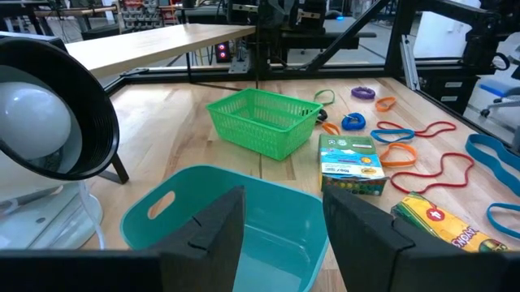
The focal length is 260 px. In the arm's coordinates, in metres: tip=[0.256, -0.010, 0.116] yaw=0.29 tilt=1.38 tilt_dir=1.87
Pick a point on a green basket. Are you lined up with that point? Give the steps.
Green basket: pixel (252, 128)
Going straight down, the gripper lands: below the picture
Offset right in the picture ~ -0.027 m
Offset up in the picture ~ 0.235 m
Picture right, in the arm's axes = (cos(yaw), sin(yaw)) = (cos(0.29), sin(0.29)) = (0.958, 0.286)
Picture up, in the arm's axes = (-sin(yaw), cos(yaw)) = (-0.286, 0.958)
Move = offset right * picture right + offset up * picture up = -0.027 * (0.958, 0.286) + 0.235 * (-0.286, 0.958) = (-0.093, 0.217) m
Goal = tip + move = (0.256, -0.010) + (-0.093, 0.217) = (0.163, 0.207) m
Length of the move = sqrt((-0.093)**2 + 0.217**2) = 0.236 m
Lined up (within 0.02 m)? 0.236 >= 0.02, so no
